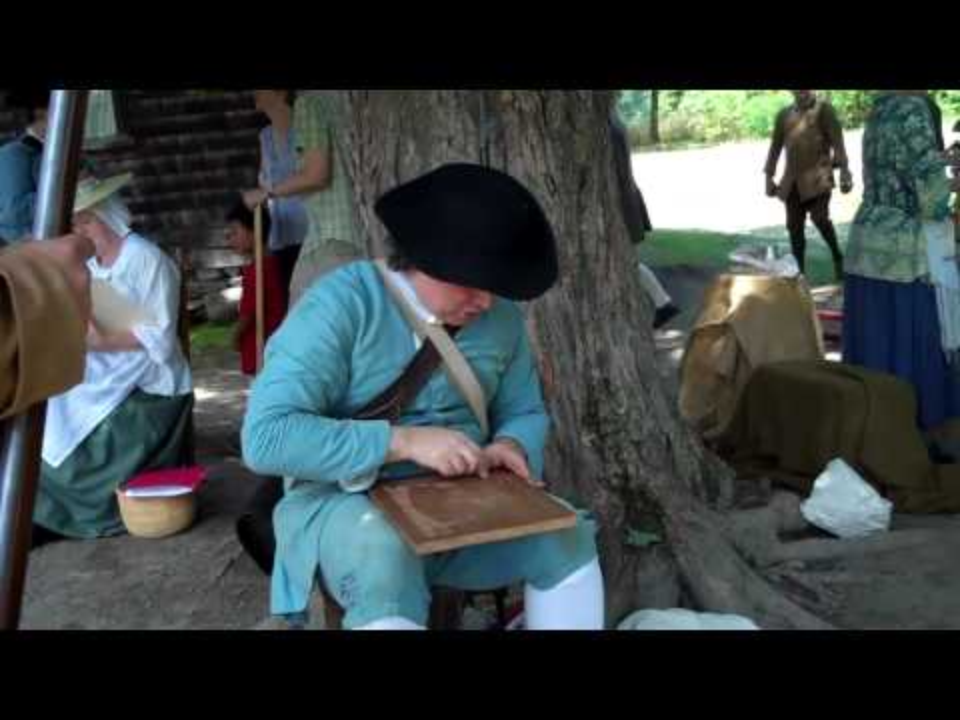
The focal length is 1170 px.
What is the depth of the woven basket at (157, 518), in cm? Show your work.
Endpoints: (120, 515), (196, 515)
True size ≈ 30.0 cm
Size in the image = 196 − 120 = 76 px
Distance from the camera = focal length × true size / size in the image = 1170 × 30.0 / 76 = 461.8 cm
